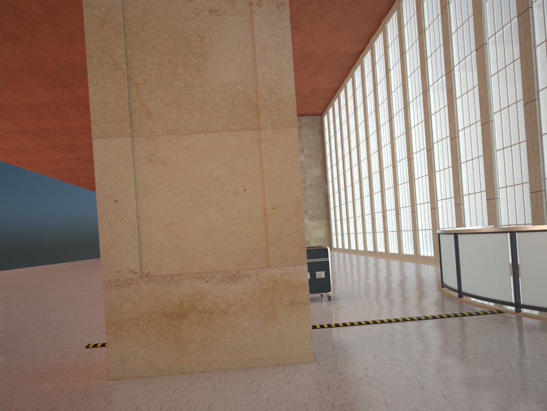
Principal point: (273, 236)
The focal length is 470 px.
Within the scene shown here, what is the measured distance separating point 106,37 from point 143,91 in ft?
3.04

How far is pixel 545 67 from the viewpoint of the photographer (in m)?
17.6

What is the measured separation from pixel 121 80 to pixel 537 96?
55.3 ft

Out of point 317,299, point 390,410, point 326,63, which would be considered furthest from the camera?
point 326,63

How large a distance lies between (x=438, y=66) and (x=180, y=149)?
2371 cm

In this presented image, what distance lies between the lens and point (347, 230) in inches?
2032

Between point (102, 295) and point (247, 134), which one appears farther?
point (102, 295)

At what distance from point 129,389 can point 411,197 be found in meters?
28.2

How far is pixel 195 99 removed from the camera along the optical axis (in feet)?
23.1

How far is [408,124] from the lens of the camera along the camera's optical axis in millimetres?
31389

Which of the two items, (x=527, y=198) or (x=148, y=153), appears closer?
(x=148, y=153)

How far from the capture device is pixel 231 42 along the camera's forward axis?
707 cm

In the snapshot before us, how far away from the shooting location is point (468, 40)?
2304cm

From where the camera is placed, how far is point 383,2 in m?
32.3

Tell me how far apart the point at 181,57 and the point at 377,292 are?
963cm

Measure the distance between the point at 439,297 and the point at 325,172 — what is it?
165 feet

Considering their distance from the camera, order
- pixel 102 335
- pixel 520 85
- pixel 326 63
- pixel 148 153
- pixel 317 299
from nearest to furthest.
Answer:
1. pixel 148 153
2. pixel 102 335
3. pixel 317 299
4. pixel 520 85
5. pixel 326 63

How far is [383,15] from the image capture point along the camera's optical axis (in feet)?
112

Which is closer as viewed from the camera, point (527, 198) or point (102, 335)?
point (102, 335)

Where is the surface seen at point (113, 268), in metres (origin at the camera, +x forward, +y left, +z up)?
(6.91, 2.34, -0.47)

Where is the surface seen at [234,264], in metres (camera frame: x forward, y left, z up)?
(7.05, 0.58, -0.41)

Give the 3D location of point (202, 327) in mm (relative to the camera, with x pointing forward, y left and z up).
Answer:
(6985, 1054, -1346)

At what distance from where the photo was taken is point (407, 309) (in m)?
11.0
